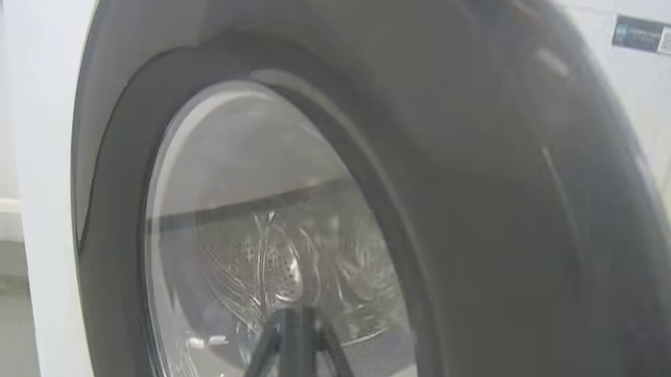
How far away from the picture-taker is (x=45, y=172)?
17.31 inches

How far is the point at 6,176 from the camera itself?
1.19 metres

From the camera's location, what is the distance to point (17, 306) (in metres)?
1.14

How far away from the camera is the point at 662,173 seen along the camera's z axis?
50.99 inches

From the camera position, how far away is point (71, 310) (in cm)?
46.8
